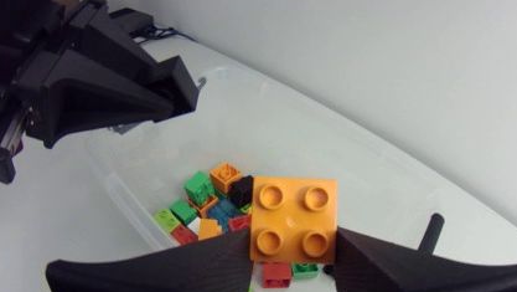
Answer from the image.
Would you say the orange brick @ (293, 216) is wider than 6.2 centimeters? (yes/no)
no
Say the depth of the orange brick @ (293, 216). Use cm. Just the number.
9.3
